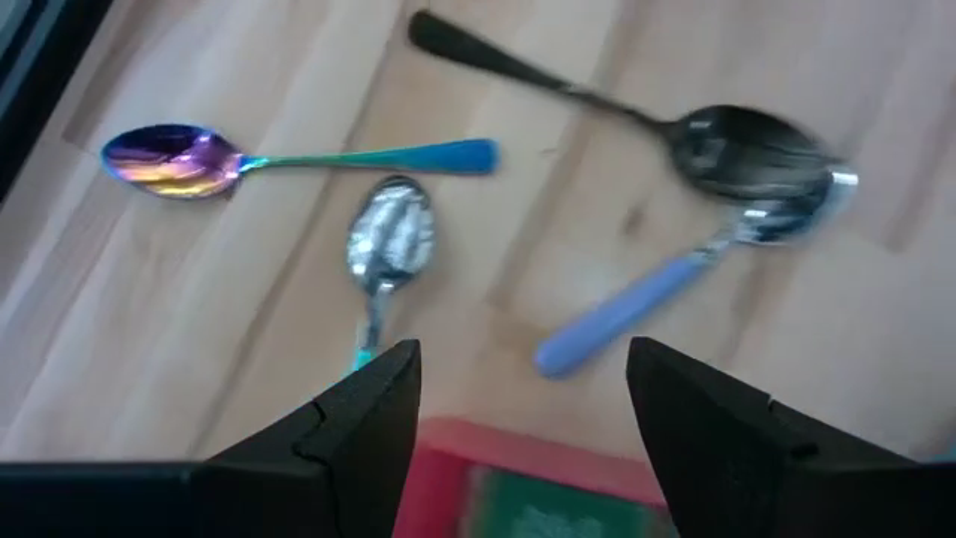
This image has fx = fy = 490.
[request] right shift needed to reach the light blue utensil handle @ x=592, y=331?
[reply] yes
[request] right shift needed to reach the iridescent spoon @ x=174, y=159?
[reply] no
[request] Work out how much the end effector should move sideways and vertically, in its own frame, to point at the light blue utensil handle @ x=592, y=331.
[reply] right by 4.1 cm, down by 4.8 cm
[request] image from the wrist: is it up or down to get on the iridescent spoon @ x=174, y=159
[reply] up
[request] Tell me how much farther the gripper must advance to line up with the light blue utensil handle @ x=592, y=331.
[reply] 10.9 cm
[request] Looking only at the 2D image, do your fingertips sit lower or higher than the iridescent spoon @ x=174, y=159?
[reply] lower
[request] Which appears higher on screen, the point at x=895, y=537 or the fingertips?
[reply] the fingertips
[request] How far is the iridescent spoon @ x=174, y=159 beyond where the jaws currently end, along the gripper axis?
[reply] 12.7 cm
